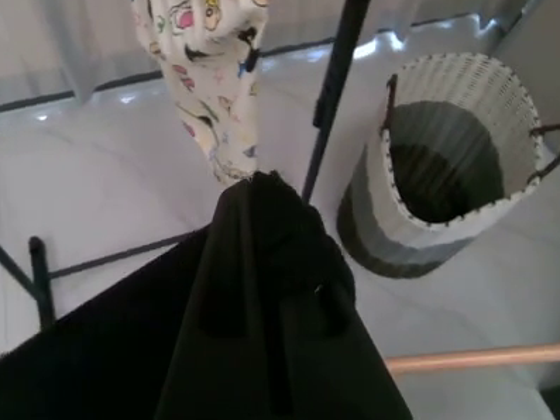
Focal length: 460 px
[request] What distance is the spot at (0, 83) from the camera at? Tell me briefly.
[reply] The spot at (0, 83) is at a depth of 4.6 feet.
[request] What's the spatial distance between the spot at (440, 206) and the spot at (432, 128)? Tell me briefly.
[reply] The distance of the spot at (440, 206) from the spot at (432, 128) is about 0.7 feet.
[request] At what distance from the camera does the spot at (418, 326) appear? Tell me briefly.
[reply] Relative to the camera, the spot at (418, 326) sits at a depth of 4.1 feet.
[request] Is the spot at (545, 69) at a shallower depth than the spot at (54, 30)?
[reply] No.
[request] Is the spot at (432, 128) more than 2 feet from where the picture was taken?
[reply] Yes.
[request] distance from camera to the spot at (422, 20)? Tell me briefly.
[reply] The estimated depth of the spot at (422, 20) from the camera is 6.2 feet.
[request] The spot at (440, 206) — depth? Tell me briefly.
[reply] The range from the camera to the spot at (440, 206) is 4.5 feet.
